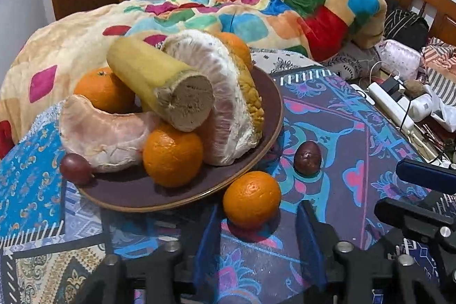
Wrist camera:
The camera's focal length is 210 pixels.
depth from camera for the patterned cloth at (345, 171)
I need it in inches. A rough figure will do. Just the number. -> 6
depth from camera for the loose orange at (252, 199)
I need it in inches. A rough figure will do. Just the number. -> 4
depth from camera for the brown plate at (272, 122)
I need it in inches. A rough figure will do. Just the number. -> 6
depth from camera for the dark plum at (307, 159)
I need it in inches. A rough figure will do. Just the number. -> 6
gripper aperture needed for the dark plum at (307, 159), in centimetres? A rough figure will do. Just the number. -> 2
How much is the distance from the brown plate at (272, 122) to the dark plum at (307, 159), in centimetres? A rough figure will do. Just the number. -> 4
